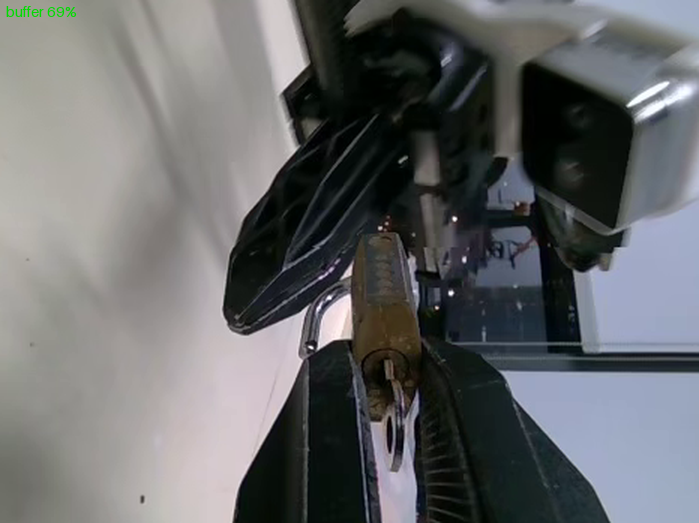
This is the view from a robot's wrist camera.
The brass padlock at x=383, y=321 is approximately 1.1 cm in width.
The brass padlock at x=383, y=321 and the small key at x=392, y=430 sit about 1.8 cm from each other.
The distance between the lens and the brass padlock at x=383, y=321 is 9.7 cm.
